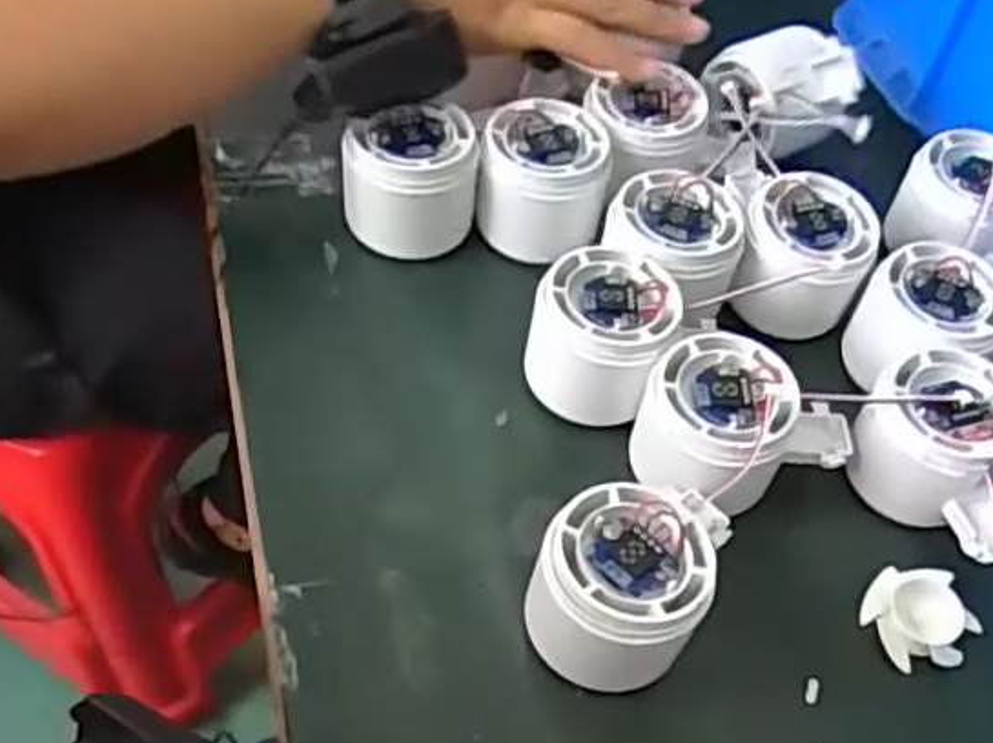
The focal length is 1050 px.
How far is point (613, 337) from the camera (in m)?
0.41
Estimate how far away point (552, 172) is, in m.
0.46
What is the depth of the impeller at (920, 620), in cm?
40.1
